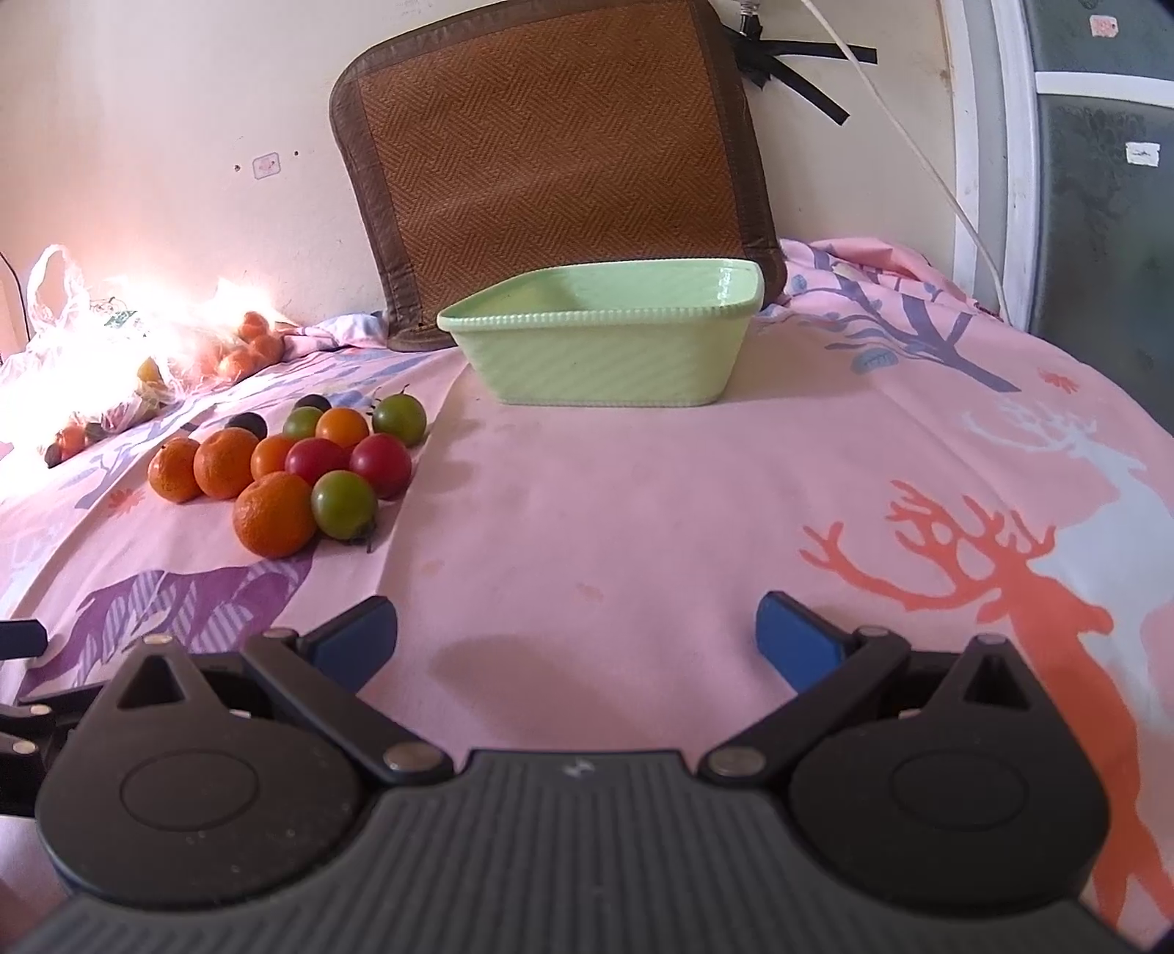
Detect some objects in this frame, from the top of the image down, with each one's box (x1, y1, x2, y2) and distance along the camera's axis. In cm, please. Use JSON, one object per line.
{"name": "light green plastic basket", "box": [437, 258, 764, 407], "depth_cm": 23.7}
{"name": "orange fruit", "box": [237, 310, 270, 342], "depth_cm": 49.8}
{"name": "orange fruit", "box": [249, 334, 284, 368], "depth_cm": 50.1}
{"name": "orange fruit", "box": [217, 346, 260, 383], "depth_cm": 46.8}
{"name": "green tomato", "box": [372, 393, 428, 448], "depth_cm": 26.0}
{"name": "green tomato", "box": [282, 406, 323, 441], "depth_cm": 26.2}
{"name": "orange fruit", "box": [315, 407, 370, 451], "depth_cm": 24.8}
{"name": "black round fruit", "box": [225, 412, 268, 440], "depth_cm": 28.9}
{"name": "orange fruit", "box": [193, 427, 258, 500], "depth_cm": 23.7}
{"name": "orange fruit", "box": [250, 434, 295, 480], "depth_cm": 23.2}
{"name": "red tomato", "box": [350, 434, 412, 499], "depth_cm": 22.0}
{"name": "orange fruit", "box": [147, 437, 202, 503], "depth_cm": 23.9}
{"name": "red tomato", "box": [285, 437, 349, 487], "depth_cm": 22.0}
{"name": "green tomato", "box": [312, 470, 378, 542], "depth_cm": 19.6}
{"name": "orange fruit", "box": [233, 472, 317, 559], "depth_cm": 19.0}

